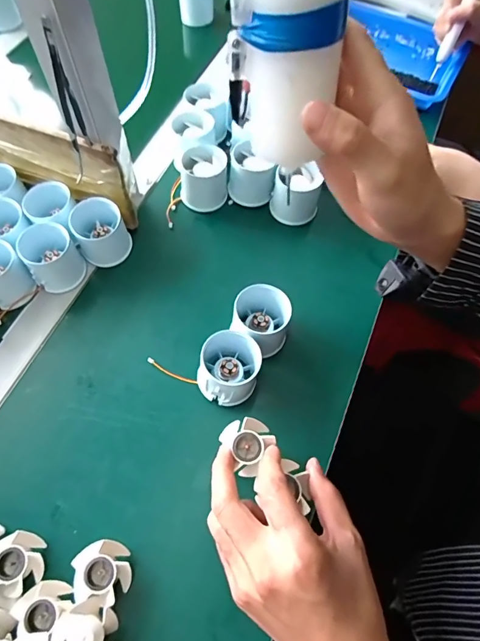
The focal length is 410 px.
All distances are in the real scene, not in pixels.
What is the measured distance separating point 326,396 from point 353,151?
9.45 inches

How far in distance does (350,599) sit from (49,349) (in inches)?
13.07

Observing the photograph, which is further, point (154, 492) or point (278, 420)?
point (278, 420)

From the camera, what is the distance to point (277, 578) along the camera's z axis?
0.787 feet

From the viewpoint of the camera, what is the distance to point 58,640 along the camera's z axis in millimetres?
273

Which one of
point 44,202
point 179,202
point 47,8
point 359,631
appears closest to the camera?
point 359,631

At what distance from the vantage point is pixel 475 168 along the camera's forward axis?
0.435m

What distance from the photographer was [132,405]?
1.224ft

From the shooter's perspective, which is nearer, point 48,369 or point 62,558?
point 62,558

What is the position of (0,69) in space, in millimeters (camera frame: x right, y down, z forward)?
(-418, -435, 700)

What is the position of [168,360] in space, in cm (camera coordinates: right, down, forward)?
(-7.1, 4.0, 39.8)

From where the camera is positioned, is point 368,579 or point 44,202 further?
point 44,202

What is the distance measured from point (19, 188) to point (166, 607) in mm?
450

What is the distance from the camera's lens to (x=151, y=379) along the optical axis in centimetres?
38.5

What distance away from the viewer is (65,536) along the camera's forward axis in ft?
1.049

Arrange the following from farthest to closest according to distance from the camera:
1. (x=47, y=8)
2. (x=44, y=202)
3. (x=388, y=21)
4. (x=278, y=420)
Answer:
(x=388, y=21) > (x=44, y=202) > (x=278, y=420) > (x=47, y=8)

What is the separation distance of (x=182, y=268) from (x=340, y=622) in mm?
345

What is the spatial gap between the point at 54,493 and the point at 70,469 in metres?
0.022

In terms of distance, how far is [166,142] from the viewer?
1.683ft

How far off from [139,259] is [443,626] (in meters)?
0.491

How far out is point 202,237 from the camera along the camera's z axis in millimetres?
478

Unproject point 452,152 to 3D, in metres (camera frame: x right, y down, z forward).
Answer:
(0.218, -0.172, 0.437)

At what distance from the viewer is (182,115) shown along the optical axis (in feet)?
1.646
